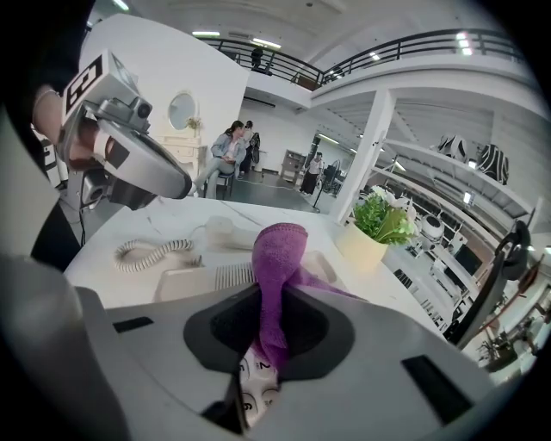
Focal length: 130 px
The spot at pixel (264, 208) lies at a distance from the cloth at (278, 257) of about 31.9 cm.
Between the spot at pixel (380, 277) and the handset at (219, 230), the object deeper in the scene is the spot at pixel (380, 277).
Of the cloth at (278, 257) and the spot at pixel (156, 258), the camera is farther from the spot at pixel (156, 258).
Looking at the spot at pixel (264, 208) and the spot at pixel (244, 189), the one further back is the spot at pixel (244, 189).
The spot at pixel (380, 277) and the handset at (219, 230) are 38.0 cm apart.
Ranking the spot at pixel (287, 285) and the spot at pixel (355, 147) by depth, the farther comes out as the spot at pixel (355, 147).
